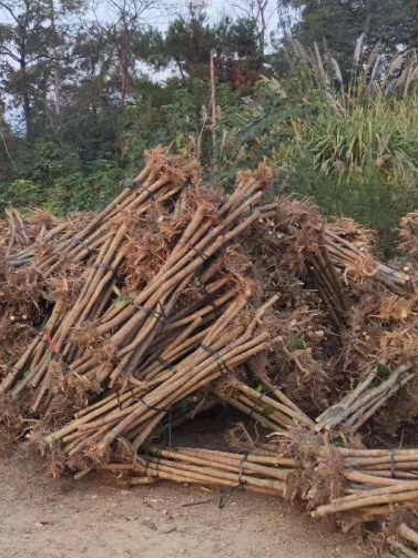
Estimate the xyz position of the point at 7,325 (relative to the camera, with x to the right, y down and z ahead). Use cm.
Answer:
(-104, 24, 434)

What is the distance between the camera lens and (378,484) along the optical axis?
3214 millimetres

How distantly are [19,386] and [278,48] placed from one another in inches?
583

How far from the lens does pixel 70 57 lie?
16.5 meters

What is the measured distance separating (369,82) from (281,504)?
777cm

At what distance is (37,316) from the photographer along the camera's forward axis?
4422 millimetres

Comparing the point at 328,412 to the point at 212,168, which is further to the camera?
the point at 212,168

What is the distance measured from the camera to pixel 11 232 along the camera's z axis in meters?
5.23

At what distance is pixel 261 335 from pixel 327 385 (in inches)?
18.5

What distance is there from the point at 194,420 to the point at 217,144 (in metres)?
4.33

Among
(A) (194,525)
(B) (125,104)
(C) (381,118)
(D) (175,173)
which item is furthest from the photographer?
(B) (125,104)

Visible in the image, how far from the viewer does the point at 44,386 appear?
158 inches

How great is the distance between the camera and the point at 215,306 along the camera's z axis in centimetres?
405

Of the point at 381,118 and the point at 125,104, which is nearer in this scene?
the point at 381,118

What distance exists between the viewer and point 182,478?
3792 mm

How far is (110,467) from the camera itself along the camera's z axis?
12.4ft

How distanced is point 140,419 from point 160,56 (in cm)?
1413

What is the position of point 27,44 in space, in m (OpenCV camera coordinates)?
(-3.38, -4.32, 16.10)

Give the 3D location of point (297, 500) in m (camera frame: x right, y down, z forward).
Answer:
(0.37, 0.91, 3.51)

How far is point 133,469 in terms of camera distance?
12.5ft

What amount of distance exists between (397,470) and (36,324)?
80.8 inches

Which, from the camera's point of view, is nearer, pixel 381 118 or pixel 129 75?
pixel 381 118

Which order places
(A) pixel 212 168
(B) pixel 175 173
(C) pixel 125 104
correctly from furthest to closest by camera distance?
(C) pixel 125 104 > (A) pixel 212 168 > (B) pixel 175 173
